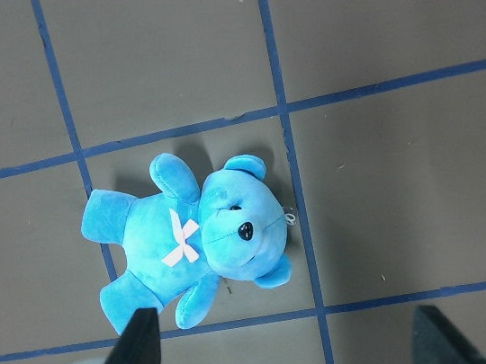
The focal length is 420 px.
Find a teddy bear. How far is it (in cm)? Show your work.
Pixel: (193, 244)
Opposite edges: (150, 164), (214, 299)
Span in the image = sqrt((214 - 150)^2 + (299 - 164)^2) = 149 px
Actual span ≈ 15.4 cm
Depth = focal length * actual span / span in the image = 420 * 15.4 / 149 = 43.4 cm
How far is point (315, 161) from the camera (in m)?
0.452
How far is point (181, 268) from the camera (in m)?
0.426
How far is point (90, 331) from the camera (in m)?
0.509
